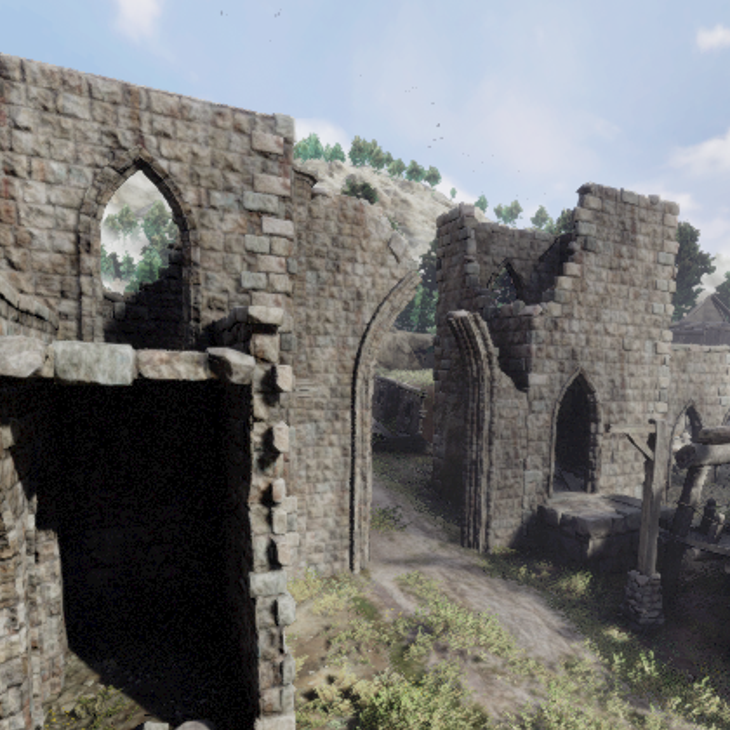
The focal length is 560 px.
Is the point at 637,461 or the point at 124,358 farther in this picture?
the point at 637,461

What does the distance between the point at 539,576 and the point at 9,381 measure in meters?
12.5

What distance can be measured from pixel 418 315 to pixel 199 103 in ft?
163

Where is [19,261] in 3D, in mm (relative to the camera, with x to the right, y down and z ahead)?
(-6231, -1785, 11569)

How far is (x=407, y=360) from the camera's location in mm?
49725

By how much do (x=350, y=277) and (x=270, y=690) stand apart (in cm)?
942

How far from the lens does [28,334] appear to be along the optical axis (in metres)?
8.96

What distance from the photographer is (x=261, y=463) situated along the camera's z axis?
26.8 feet

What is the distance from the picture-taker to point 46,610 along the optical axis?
9.69 m

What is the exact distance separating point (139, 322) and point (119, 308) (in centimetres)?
62

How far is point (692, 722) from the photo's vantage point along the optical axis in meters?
8.24

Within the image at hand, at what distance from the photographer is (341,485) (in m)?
14.0

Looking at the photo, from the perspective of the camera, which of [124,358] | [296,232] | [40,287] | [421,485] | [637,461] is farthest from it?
[421,485]

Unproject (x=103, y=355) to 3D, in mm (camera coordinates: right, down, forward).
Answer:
(-2913, -49, 6871)

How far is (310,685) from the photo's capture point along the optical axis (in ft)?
31.4

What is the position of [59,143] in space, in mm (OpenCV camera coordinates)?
(-5526, -3989, 11845)

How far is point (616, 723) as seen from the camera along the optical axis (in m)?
8.26

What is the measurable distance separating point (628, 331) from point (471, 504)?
7849 mm

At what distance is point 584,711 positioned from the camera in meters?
8.43

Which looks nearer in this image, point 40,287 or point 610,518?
point 40,287

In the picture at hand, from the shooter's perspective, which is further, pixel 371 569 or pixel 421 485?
pixel 421 485

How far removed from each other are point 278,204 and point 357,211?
2.03 meters

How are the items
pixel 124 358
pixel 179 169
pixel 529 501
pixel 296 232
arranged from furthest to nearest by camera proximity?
pixel 529 501 > pixel 296 232 > pixel 179 169 > pixel 124 358
